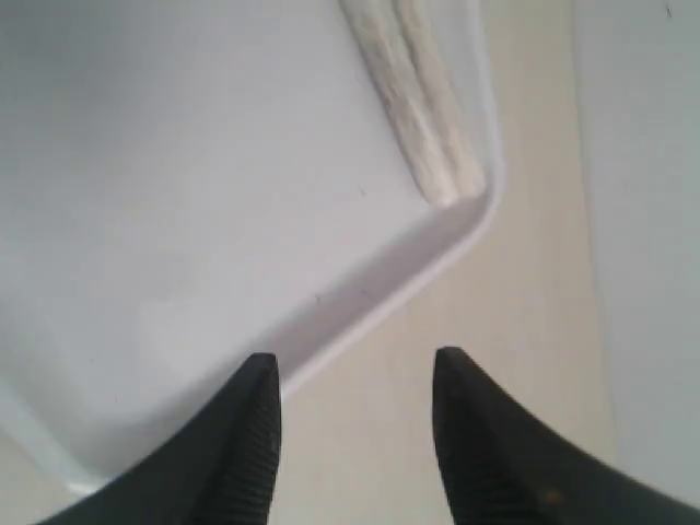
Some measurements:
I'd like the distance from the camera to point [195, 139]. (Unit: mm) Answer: Around 154 mm.
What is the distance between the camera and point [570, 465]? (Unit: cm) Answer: Around 7.3 cm.
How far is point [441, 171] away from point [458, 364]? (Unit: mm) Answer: Around 127 mm.
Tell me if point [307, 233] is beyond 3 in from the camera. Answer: Yep.
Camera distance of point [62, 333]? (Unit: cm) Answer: Around 14.1 cm.
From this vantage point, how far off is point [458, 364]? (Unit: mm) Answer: Around 106 mm.
